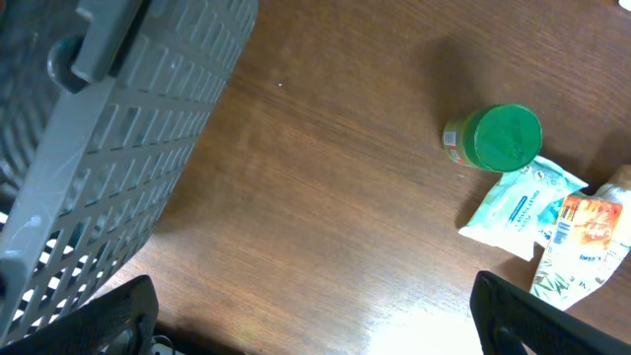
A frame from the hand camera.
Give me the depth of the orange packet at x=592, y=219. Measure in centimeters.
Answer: In this image, the depth of the orange packet at x=592, y=219 is roughly 34.4 centimeters.
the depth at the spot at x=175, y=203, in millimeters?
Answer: The z-distance from the camera to the spot at x=175, y=203 is 397 millimeters.
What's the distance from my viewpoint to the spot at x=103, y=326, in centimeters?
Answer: The z-distance from the camera to the spot at x=103, y=326 is 7.2 centimeters.
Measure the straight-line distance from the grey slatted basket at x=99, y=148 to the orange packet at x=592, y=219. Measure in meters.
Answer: The 3D distance between the grey slatted basket at x=99, y=148 and the orange packet at x=592, y=219 comes to 0.452 meters.
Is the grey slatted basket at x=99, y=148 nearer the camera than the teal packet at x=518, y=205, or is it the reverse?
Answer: In the depth comparison of the grey slatted basket at x=99, y=148 and the teal packet at x=518, y=205, the closer one is the grey slatted basket.
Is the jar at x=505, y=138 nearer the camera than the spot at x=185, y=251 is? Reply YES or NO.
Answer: YES
